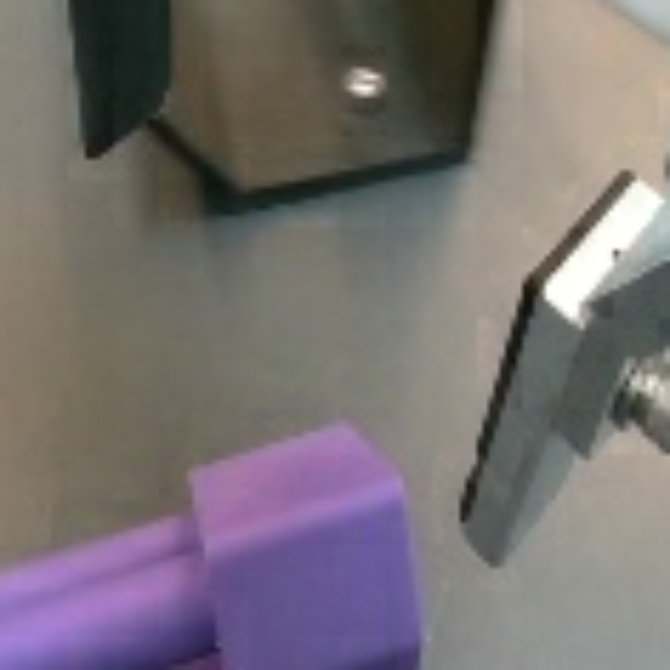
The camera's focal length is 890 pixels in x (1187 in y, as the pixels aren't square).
* **more distant of the point at (48,508) / the point at (88,178):** point at (88,178)
* **viewer distance to the point at (246,564) (inches):** 6.7
* **the point at (542,122) farther than the point at (667,2) by (inches):** 9.6
* **straight-line distance the point at (48,508) to the point at (88,178) (inches):** 3.7
* **closer: the point at (258,224) or the point at (457,576):** point at (457,576)
